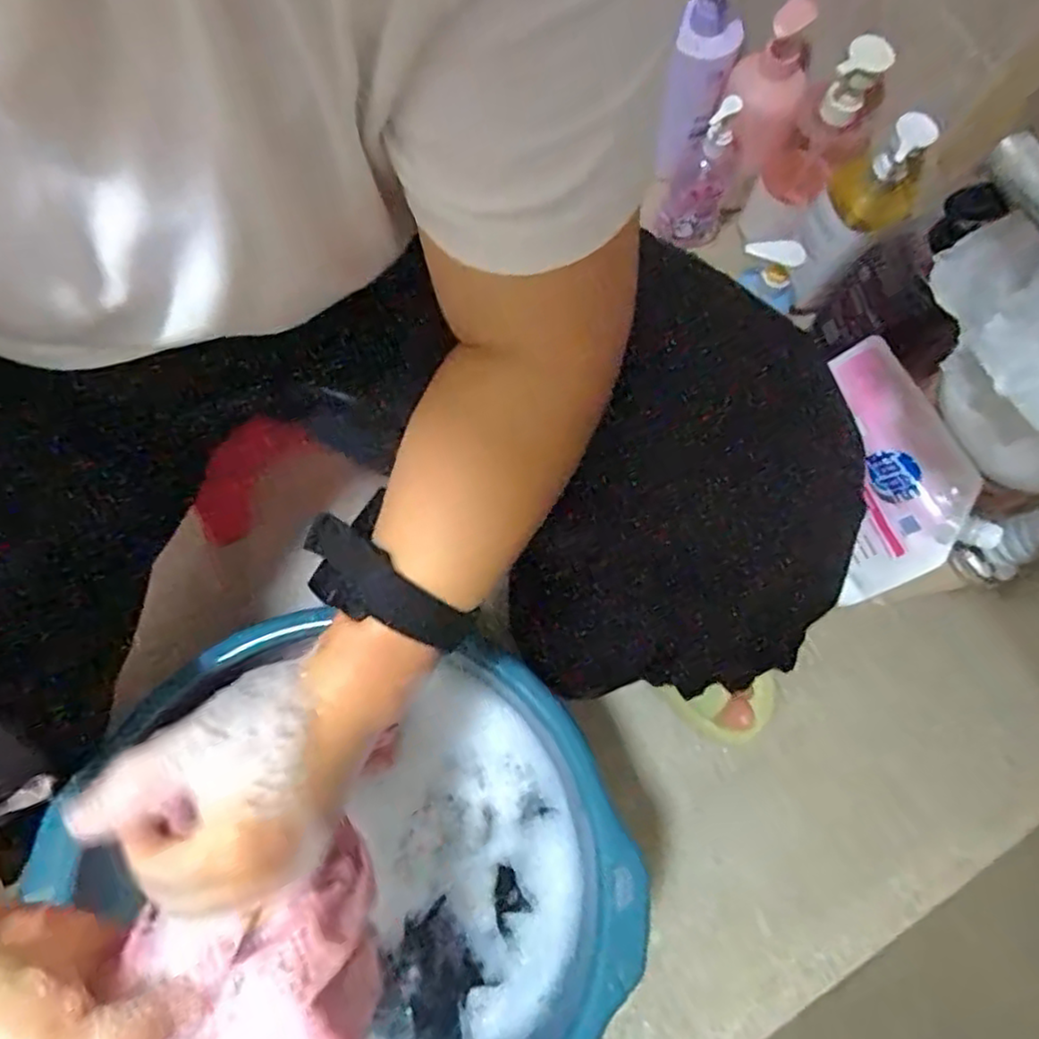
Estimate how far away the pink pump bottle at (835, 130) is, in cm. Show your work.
Endpoints: (882, 36), (784, 204)
Actual span ~ 20.5 cm
Span in the image = sqrt((882 - 784)**2 + (204 - 36)**2) = 194 px
Focal length ~ 690 px
Depth = focal length * actual span / span in the image = 690 * 20.5 / 194 = 72.9 cm
